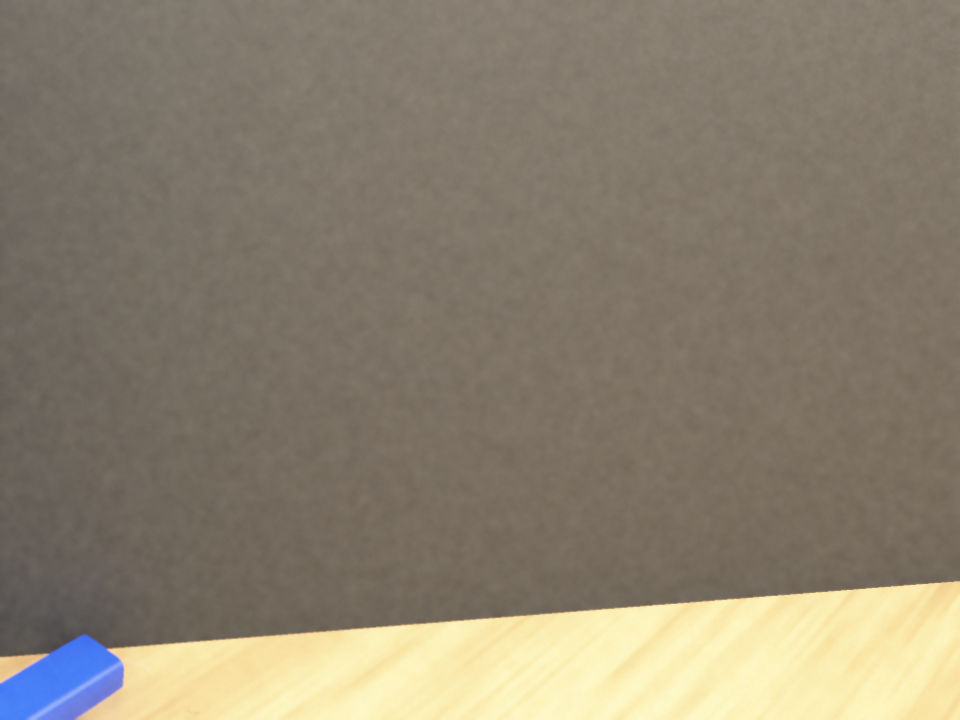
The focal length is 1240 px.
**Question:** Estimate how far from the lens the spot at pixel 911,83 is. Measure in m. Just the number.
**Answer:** 0.260

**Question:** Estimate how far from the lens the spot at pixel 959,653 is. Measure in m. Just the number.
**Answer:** 0.323

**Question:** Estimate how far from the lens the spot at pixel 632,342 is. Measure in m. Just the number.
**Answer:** 0.271

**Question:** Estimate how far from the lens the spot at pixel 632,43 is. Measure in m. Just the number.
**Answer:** 0.235

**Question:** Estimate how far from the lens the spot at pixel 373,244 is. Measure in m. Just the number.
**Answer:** 0.239

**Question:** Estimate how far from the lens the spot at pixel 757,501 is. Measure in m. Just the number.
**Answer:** 0.310

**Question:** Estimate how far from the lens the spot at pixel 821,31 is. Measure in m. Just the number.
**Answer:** 0.247

